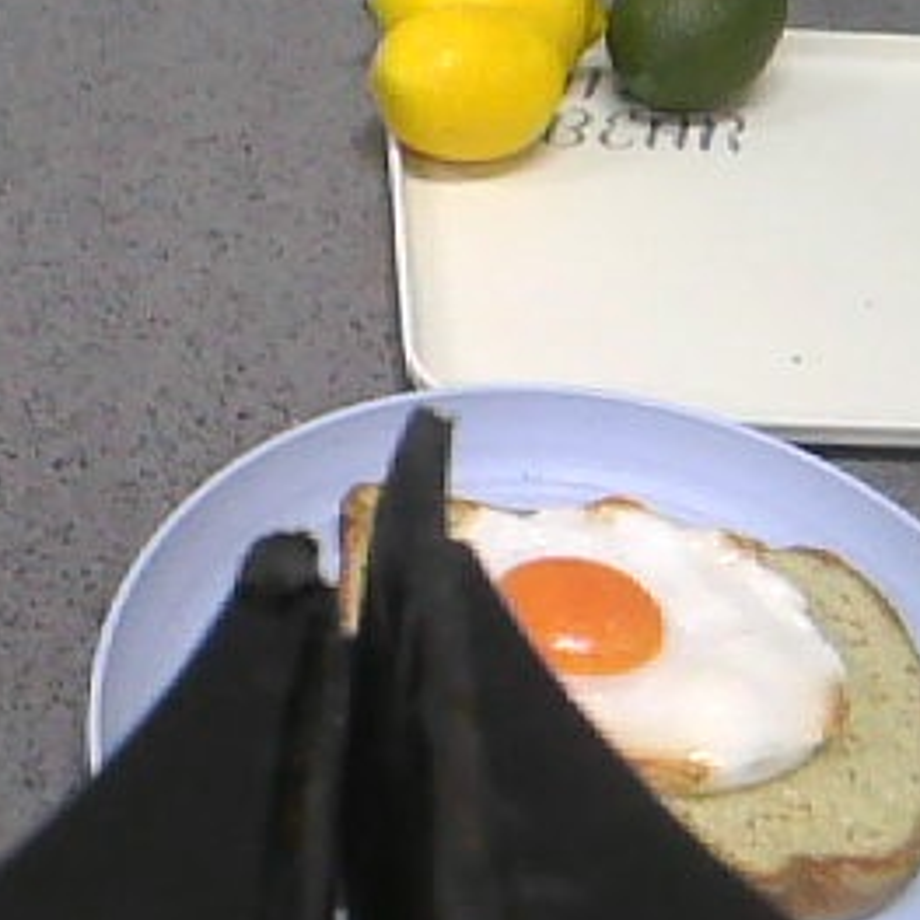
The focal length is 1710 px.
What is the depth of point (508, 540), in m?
0.425
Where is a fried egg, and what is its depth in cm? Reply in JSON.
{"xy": [683, 645], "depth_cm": 39.6}
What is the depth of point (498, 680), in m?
0.093
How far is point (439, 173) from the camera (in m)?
0.630
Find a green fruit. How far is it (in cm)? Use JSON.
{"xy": [701, 12], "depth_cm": 64.6}
